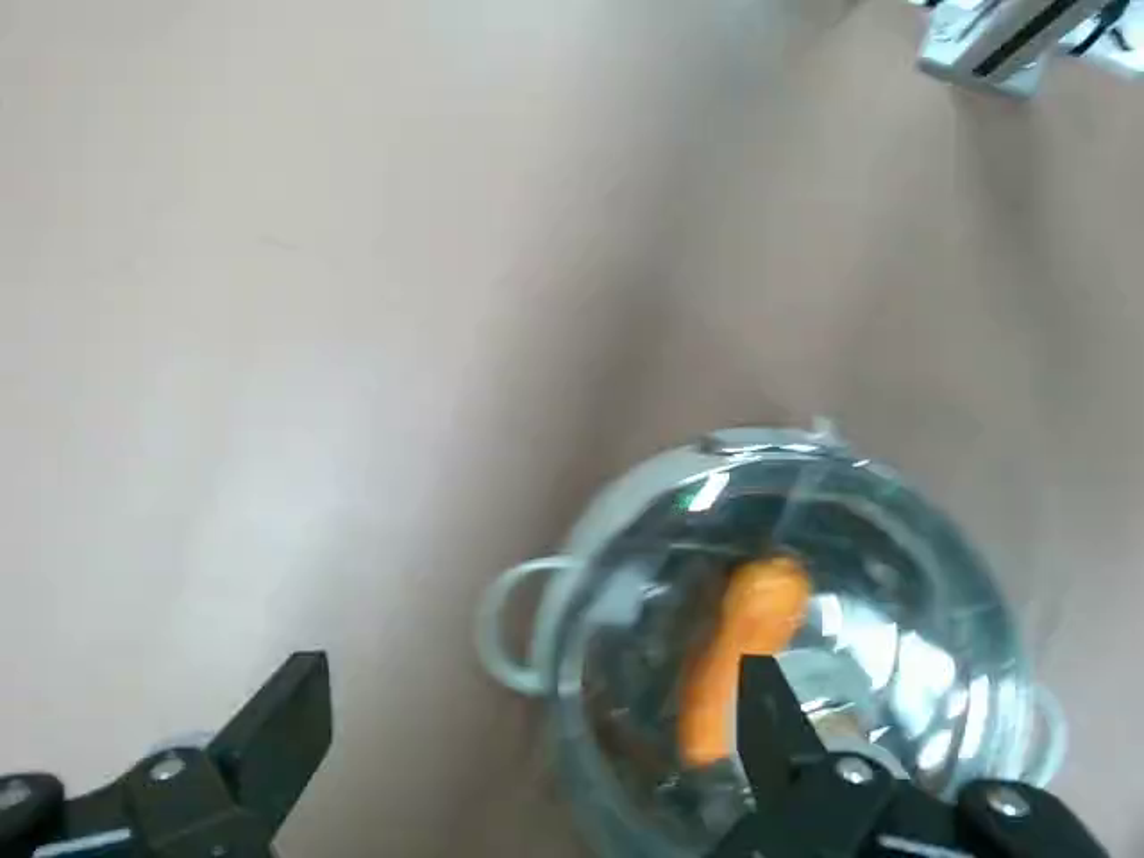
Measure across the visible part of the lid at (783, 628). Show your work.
Actual size: about 24.0 cm
Edge pixels: (554, 682), (991, 580)
Size in pixels = sqrt((991 - 554)^2 + (682 - 580)^2) = 449 px
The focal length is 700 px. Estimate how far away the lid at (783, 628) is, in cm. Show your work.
Distance = focal length * actual size / size in pixels = 700 * 24.0 / 449 = 37.4 cm
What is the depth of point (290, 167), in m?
0.47
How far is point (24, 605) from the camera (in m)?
0.48
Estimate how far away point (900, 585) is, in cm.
39.2
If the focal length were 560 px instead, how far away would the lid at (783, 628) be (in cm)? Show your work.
Distance = focal length * actual size / size in pixels = 560 * 24.0 / 449 = 29.9 cm
